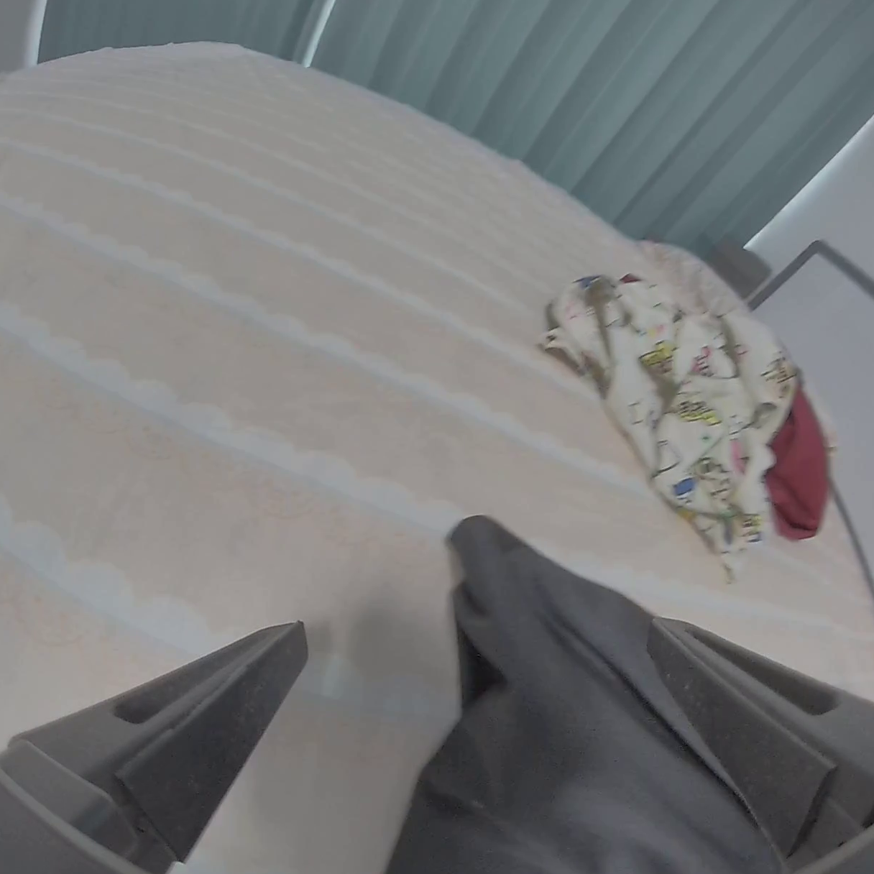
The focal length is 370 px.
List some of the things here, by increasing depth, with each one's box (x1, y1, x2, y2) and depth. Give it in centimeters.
1. white patterned cloth: [544, 275, 797, 579], 29.0 cm
2. red cloth: [765, 389, 829, 540], 38.1 cm

